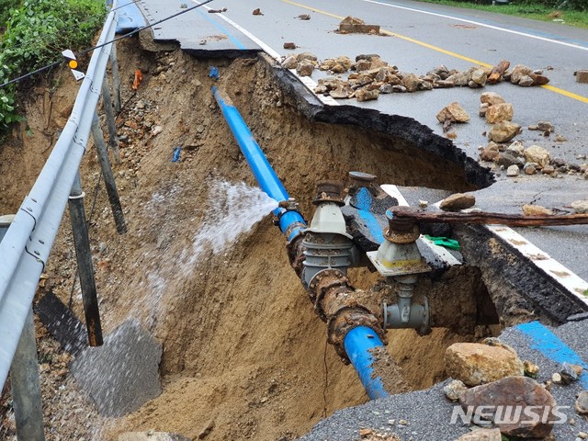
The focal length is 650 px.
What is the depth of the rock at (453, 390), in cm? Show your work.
Edges: (461, 381), (447, 398)
Actual size ≈ 7.9 cm
Size in pixels = √((461 − 447)² + (398 − 381)²) = 22 px
Depth = focal length × actual size / size in pixels = 650 × 7.9 / 22 = 233.4 cm
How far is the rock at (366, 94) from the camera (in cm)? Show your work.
Edges: (354, 95), (378, 92)
Actual size ≈ 22.0 cm
Size in pixels = √((378 − 354)² + (95 − 92)²) = 24 px
Depth = focal length × actual size / size in pixels = 650 × 22.0 / 24 = 595.8 cm
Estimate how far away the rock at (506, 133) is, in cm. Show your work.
Edges: (488, 132), (520, 132)
Actual size ≈ 23.5 cm
Size in pixels = 520 − 488 = 32 px
Depth = focal length × actual size / size in pixels = 650 × 23.5 / 32 = 477.3 cm
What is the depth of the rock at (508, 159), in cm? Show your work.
Edges: (497, 156), (522, 167)
Actual size ≈ 18.3 cm
Size in pixels = √((522 − 497)² + (167 − 156)²) = 27 px
Depth = focal length × actual size / size in pixels = 650 × 18.3 / 27 = 440.6 cm
